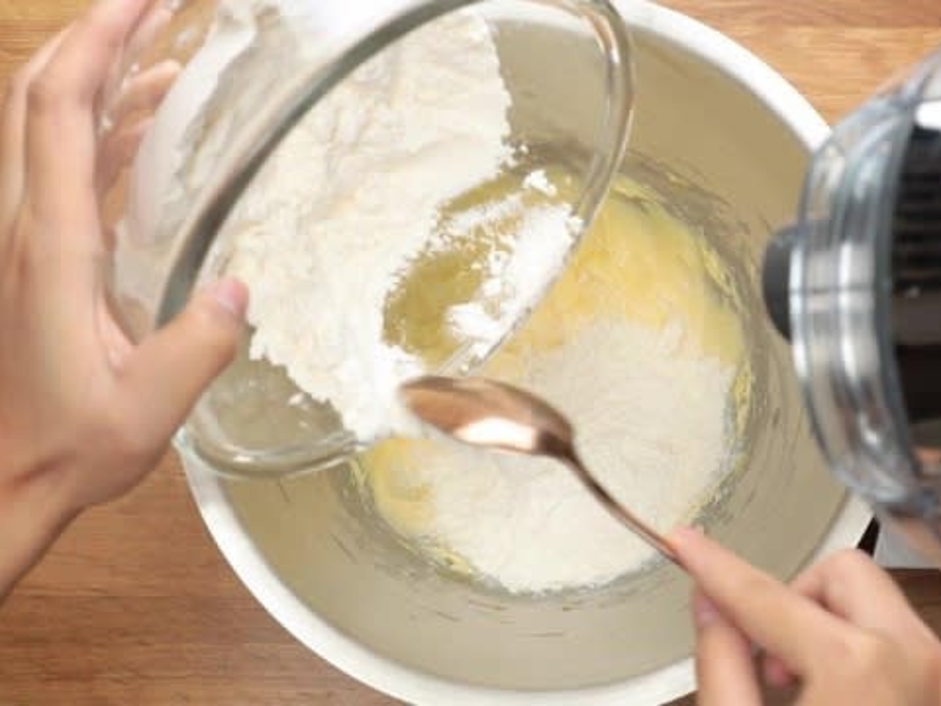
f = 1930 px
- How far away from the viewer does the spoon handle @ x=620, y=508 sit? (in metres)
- 0.636 metres
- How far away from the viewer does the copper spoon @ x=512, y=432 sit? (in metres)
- 0.653 metres
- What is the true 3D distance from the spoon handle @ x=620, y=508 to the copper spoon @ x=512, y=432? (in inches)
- 1.8 inches
